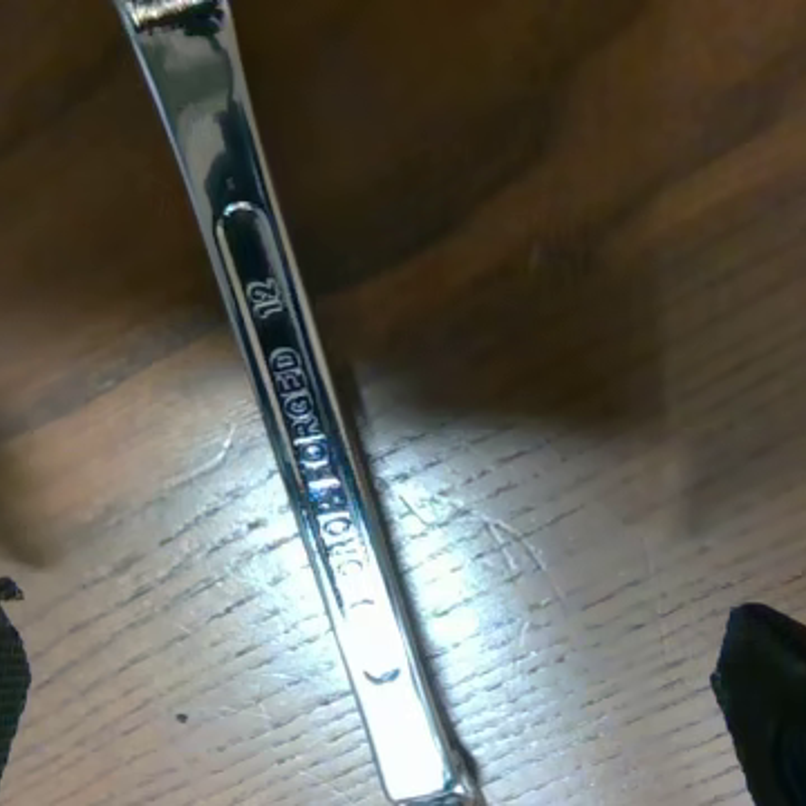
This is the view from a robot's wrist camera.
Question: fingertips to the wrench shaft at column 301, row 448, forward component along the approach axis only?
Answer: 1.5 cm

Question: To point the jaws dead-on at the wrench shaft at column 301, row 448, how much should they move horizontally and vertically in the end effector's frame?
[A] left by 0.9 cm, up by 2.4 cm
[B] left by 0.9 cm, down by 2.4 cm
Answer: [A] left by 0.9 cm, up by 2.4 cm

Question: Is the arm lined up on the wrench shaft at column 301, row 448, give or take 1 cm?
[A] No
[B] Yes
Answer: [A] No

